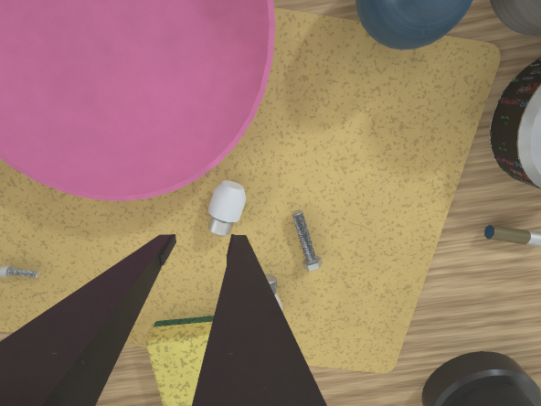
[request] Which object has the greater depth, the ball at (411, 12) or the bowl at (118, 81)?
[reply] the bowl
[request] The sponge at (178, 362) — depth? A rough figure will do. Say it as you would aloud.
[reply] twenty-five centimetres
[request] How far off is the battery at (518, 236) from whoever took this picture? A rough figure will do. Say it as you would aloud.
[reply] twenty-four centimetres
[request] Find the distance between the plug at (226, 208) and the camera. A rough figure will do. Say it as you would aloud.
[reply] twenty-two centimetres
[request] dist the ball at (411, 12) to the battery at (518, 236)? A rough figure will do. Say it as you would aloud.
[reply] eighteen centimetres
[request] Work out how far point (448, 336) is from the camera's viewpoint. A rough figure will do. Say it as you would aloud.
[reply] twenty-eight centimetres
[request] distance camera the bolt at (306, 242)
A rough figure will do. Say it as you would aloud.
[reply] twenty-four centimetres
